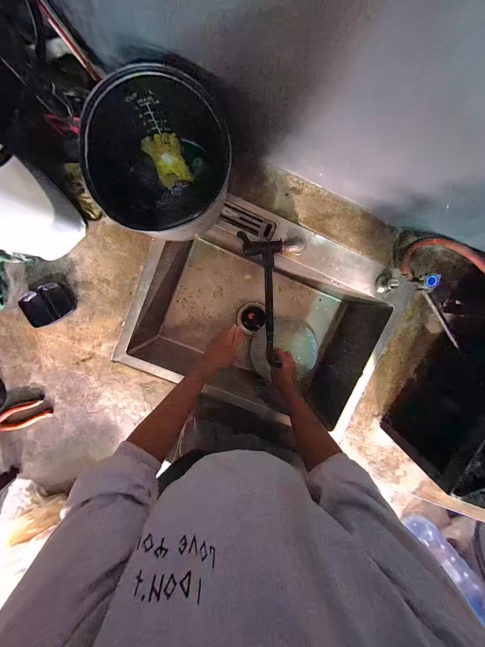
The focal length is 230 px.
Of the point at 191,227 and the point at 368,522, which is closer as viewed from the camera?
the point at 368,522

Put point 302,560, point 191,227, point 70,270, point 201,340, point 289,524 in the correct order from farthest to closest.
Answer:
point 201,340, point 70,270, point 191,227, point 289,524, point 302,560

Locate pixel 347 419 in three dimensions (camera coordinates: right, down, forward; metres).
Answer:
(0.267, 0.243, 0.577)

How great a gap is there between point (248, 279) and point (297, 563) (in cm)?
62.4

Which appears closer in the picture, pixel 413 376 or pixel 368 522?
pixel 368 522

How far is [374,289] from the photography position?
53.3cm

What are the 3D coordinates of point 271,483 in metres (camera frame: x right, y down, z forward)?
(0.042, 0.235, 0.333)

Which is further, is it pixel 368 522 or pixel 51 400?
pixel 51 400

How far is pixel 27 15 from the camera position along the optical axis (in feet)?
1.145

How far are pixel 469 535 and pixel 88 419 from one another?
223.0 centimetres

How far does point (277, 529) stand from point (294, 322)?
1.809 ft

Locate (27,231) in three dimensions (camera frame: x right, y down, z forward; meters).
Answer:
(-0.376, -0.161, 0.396)

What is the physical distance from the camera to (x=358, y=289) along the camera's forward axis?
530 millimetres

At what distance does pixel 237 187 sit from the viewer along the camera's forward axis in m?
0.492

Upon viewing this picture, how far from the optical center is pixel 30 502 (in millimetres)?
551

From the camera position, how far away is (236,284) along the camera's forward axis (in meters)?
0.728

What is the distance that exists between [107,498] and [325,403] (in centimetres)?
55.6

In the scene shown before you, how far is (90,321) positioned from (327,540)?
0.571 m

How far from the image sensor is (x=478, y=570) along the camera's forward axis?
1344mm

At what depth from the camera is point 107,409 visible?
54.7 centimetres

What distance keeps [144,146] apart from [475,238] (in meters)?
0.730

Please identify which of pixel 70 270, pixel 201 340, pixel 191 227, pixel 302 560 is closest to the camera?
pixel 302 560

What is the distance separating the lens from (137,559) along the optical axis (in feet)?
0.664
